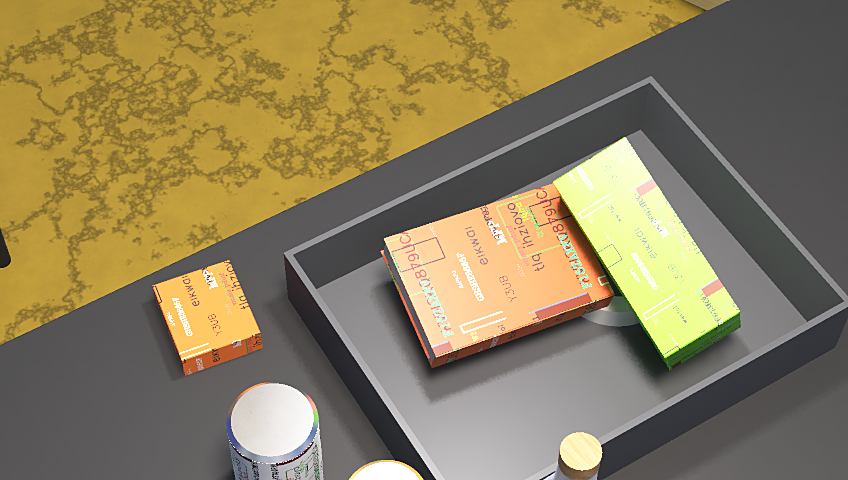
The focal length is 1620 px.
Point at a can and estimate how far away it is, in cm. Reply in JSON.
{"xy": [274, 434], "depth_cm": 129.0}
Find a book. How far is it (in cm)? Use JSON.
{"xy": [495, 274], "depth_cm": 143.0}
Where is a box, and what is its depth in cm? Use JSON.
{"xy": [207, 317], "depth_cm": 144.8}
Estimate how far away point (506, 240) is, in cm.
144.6
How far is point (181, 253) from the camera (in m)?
2.535
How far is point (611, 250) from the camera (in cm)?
140.0
